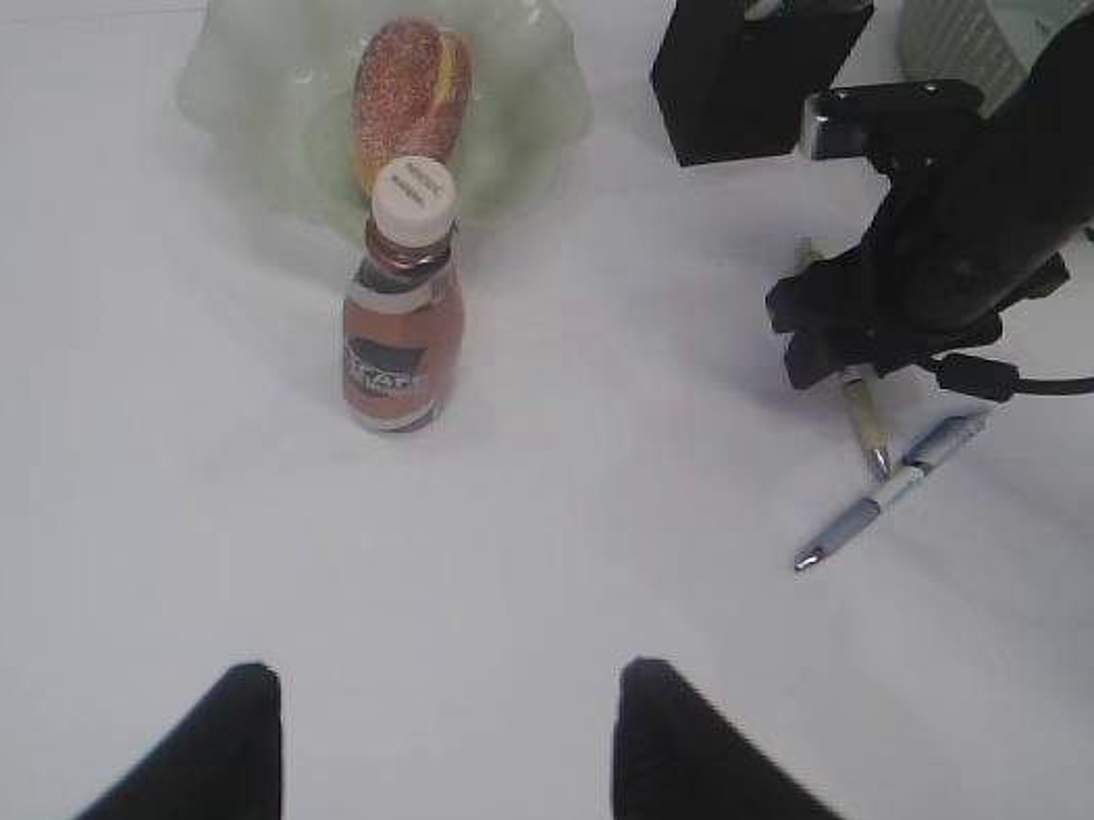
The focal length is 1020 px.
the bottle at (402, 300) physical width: 1.9 in
